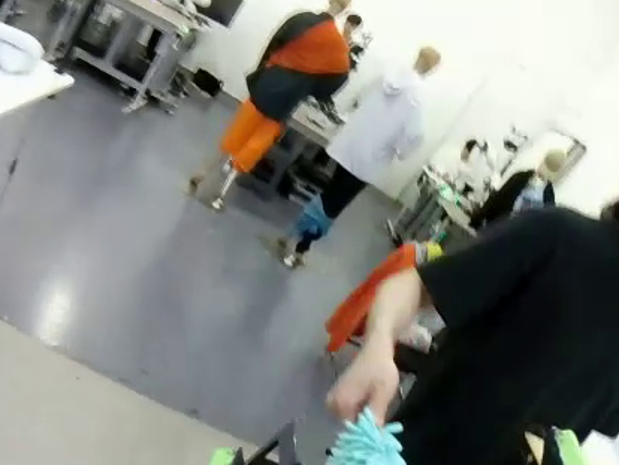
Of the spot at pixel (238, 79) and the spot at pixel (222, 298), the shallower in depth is the spot at pixel (222, 298).
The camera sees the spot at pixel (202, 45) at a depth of 5.53m.
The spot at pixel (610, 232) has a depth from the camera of 0.75m.
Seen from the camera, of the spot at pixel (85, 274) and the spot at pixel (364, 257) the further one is the spot at pixel (364, 257).
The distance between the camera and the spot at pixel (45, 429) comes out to 1.52m.
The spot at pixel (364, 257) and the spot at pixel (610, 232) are 3.70m apart.
